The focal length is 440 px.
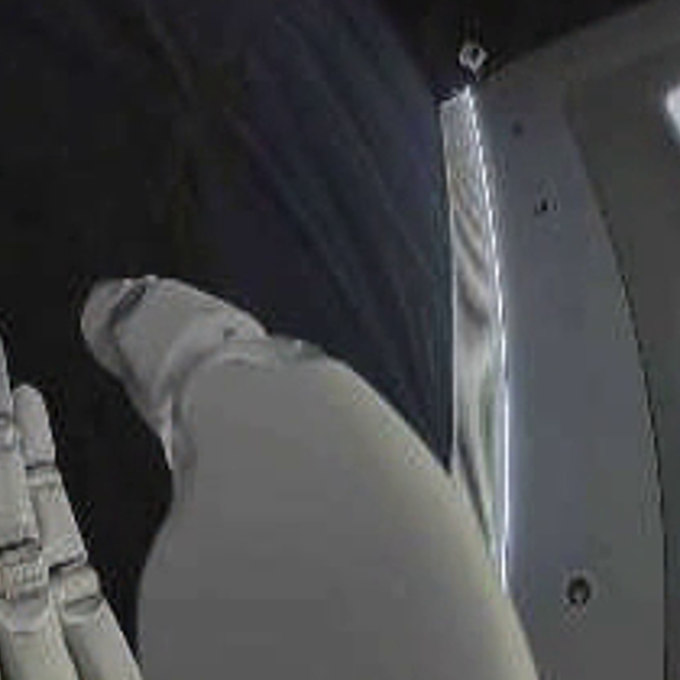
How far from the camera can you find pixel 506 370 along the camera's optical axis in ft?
6.71

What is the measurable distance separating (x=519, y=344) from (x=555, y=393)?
263mm

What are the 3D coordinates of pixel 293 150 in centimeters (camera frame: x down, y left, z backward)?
(-36.0, 9.2, -104.1)

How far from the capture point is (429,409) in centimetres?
170.1

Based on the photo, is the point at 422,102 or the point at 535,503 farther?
the point at 422,102

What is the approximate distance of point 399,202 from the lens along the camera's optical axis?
170.4cm

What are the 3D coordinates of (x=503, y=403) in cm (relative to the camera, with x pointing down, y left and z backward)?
(19.1, -73.5, -197.4)

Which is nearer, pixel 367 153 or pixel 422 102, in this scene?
pixel 367 153

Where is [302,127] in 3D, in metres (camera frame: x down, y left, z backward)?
(-0.430, 0.070, -1.110)

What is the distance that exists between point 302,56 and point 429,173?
43.53 inches

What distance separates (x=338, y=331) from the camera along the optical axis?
3.652 feet

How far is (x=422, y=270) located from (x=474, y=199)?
2.872 ft

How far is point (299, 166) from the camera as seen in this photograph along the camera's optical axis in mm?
1061

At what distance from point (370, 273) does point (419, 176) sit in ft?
2.69

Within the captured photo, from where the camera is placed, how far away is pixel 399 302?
154.5cm

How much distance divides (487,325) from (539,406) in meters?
0.40

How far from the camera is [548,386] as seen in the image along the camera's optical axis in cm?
188.5

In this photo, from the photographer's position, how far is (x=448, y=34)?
8.311ft

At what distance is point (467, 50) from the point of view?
8.570 ft

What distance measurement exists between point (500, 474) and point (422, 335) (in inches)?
22.93
